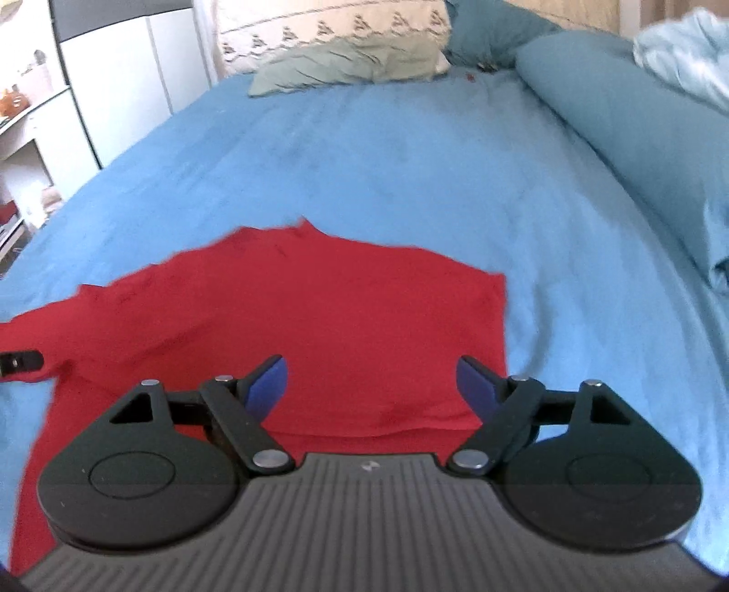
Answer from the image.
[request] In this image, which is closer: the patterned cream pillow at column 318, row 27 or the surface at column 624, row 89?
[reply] The surface at column 624, row 89 is nearer the lens.
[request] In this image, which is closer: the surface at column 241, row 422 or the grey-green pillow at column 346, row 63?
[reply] The surface at column 241, row 422 is nearer the lens.
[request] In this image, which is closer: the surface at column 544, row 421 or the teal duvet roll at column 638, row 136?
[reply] The surface at column 544, row 421 is nearer the lens.
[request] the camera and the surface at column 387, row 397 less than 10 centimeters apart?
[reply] no
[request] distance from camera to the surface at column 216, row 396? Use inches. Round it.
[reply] 3 inches.
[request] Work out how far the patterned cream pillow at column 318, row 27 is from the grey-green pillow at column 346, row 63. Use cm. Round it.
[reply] The distance is about 42 centimeters.
